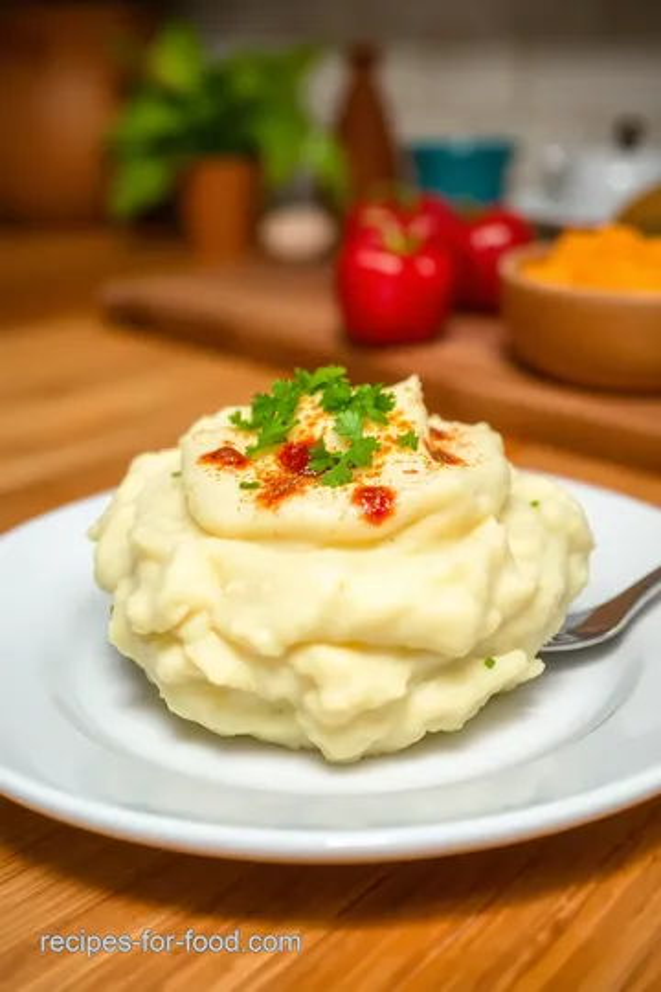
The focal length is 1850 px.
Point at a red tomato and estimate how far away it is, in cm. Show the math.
Location: (393, 291)
Edge pixels: (338, 291), (452, 291)
Size in the image = 452 − 338 = 114 px
True size ≈ 7.6 cm
Distance = focal length × true size ÷ size in the image = 1850 × 7.6 ÷ 114 = 123.3 cm
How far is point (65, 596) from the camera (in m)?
0.89
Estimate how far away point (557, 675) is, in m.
0.86
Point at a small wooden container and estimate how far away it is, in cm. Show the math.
Location: (221, 206)
Edge pixels: (215, 261), (224, 157)
Size in the image = √((224 − 215)² + (261 − 157)²) = 104 px
True size ≈ 9.3 cm
Distance = focal length × true size ÷ size in the image = 1850 × 9.3 ÷ 104 = 165.4 cm
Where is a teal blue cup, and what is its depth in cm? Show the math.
Location: (463, 168)
Edge pixels: (414, 166), (507, 171)
Size in the image = √((507 − 414)² + (171 − 166)²) = 93 px
True size ≈ 8.1 cm
Distance = focal length × true size ÷ size in the image = 1850 × 8.1 ÷ 93 = 161.1 cm
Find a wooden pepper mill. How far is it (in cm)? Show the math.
Location: (366, 127)
Edge pixels: (358, 45), (369, 191)
Size in the image = √((369 − 358)² + (191 − 45)²) = 146 px
True size ≈ 13.4 cm
Distance = focal length × true size ÷ size in the image = 1850 × 13.4 ÷ 146 = 169.8 cm
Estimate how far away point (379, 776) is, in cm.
80.4
